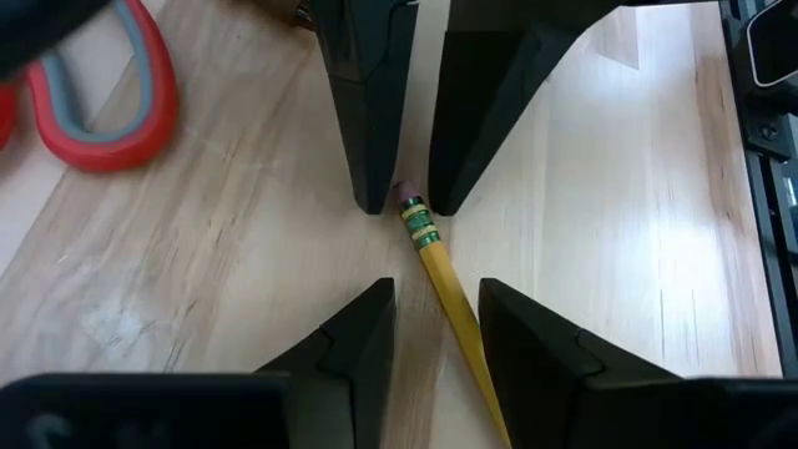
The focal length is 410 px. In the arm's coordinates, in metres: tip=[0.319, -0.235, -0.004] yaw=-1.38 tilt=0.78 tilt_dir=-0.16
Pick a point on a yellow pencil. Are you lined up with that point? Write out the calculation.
Yellow pencil: pixel (439, 273)
Spot straight below the gripper: (431, 302)
Offset right in the picture ≈ 0.001 m
Offset up in the picture ≈ 0.008 m
Picture right, in the arm's axes = (cos(yaw), sin(yaw)) = (cos(-1.38), sin(-1.38)) = (0.190, -0.982)
Picture up, in the arm's axes = (-sin(yaw), cos(yaw)) = (0.982, 0.190)
Move = offset right × picture right + offset up × picture up = 0.001 × (0.190, -0.982) + 0.008 × (0.982, 0.190) = (0.008, 0.001) m
New position = tip + move = (0.319, -0.235) + (0.008, 0.001) = (0.327, -0.234) m
Distance to move = √(0.008² + 0.001²) = 0.008 m
Lined up (within 0.02 m)? 0.008 < 0.02, so yes
